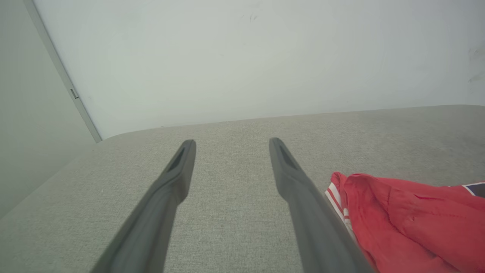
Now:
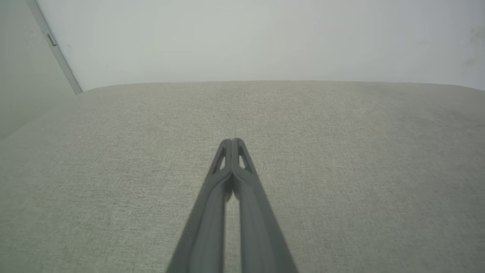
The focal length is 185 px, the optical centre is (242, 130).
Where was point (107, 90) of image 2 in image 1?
[125, 139]
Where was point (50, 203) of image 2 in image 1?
[77, 263]
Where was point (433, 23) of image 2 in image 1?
[430, 47]
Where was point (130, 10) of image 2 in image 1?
[145, 64]
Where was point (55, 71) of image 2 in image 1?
[77, 121]
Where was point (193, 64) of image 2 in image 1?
[203, 105]
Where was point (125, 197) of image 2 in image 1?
hidden
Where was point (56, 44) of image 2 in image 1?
[78, 96]
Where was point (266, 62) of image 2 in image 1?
[271, 98]
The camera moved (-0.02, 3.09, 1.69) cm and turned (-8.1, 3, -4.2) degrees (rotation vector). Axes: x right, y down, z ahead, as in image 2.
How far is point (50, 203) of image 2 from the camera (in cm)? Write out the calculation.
In image 1: (77, 263)
Lens distortion: too large to triangulate
Estimated depth ~ 19.2 cm
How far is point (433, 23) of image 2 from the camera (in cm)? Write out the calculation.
In image 1: (430, 47)
Lens distortion: too large to triangulate
Estimated depth ~ 52.5 cm
